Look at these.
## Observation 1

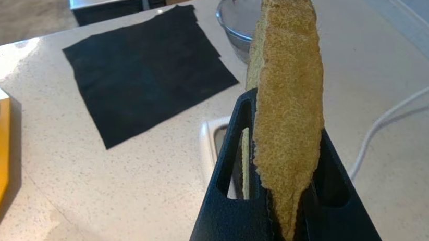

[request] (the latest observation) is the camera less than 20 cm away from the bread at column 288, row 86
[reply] Yes
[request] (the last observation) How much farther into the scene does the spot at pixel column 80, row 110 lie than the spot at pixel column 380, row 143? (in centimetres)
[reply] Approx. 8.6 cm
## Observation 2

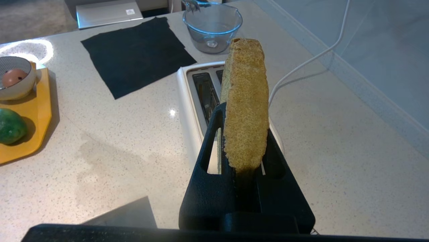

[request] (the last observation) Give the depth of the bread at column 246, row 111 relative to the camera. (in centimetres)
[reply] Approx. 8.8 cm
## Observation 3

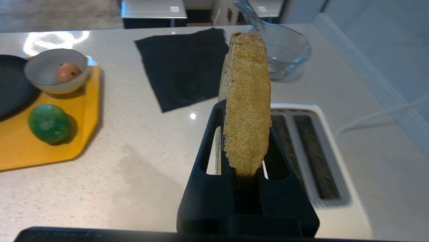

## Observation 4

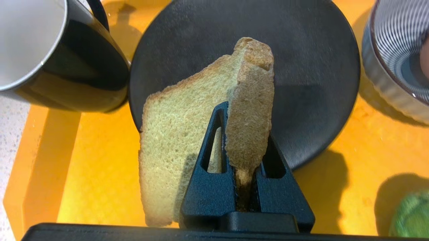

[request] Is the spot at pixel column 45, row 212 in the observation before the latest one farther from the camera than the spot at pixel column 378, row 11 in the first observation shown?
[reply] No
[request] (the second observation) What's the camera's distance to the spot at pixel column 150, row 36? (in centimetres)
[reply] Approx. 68.7 cm
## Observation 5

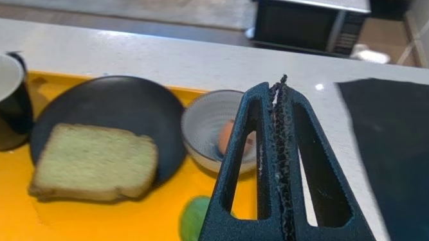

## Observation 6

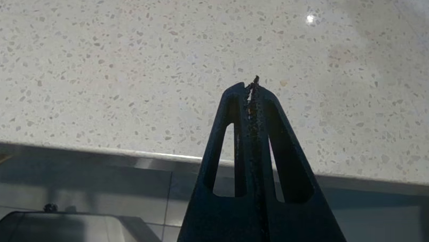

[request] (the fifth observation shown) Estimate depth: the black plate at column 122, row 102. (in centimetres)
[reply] Approx. 58.0 cm
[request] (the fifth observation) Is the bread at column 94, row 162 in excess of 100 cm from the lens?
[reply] No
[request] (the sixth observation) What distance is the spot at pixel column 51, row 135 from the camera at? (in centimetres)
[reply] Approx. 22.3 cm
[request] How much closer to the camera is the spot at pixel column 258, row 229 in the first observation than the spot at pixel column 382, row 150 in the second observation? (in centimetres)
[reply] 41.9 cm
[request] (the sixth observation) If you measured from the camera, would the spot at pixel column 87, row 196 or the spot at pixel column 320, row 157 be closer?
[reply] The spot at pixel column 320, row 157
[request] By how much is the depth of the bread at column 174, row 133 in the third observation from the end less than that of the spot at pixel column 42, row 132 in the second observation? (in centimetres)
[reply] 30.5 cm
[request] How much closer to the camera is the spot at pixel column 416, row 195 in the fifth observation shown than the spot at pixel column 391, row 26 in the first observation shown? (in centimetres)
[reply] 13.8 cm
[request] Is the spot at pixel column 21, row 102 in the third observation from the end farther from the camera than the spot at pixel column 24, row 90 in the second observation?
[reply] No
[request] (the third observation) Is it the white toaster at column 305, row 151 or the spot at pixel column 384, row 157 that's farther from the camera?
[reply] The spot at pixel column 384, row 157
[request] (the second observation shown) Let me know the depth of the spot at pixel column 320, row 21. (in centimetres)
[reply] Approx. 63.0 cm
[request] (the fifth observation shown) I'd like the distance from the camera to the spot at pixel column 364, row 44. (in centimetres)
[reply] Approx. 209.2 cm
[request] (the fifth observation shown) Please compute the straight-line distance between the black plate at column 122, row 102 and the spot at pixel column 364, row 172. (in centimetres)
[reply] Approx. 34.0 cm
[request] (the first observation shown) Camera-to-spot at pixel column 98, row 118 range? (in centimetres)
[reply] Approx. 57.0 cm
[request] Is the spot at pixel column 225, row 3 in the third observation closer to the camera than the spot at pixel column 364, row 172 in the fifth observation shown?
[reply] No
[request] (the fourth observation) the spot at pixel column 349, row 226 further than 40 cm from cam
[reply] No
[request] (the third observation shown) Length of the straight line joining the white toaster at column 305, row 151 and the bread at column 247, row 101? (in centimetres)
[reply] Approx. 24.5 cm
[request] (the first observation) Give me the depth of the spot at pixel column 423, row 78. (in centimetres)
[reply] Approx. 56.9 cm
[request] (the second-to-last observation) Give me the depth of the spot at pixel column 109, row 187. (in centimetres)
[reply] Approx. 47.0 cm
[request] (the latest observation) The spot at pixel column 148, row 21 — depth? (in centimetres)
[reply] Approx. 25.5 cm
